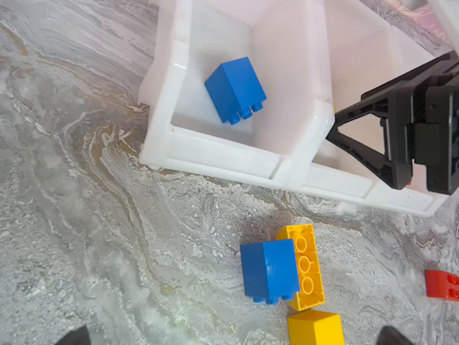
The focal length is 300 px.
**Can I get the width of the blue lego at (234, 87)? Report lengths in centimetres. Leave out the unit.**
4.2

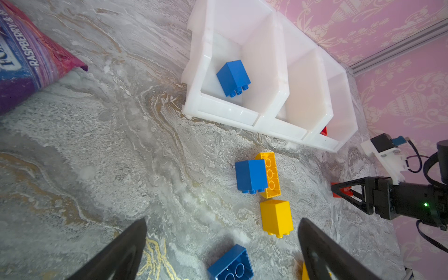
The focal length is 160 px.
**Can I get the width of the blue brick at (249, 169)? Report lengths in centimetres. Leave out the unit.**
4.3

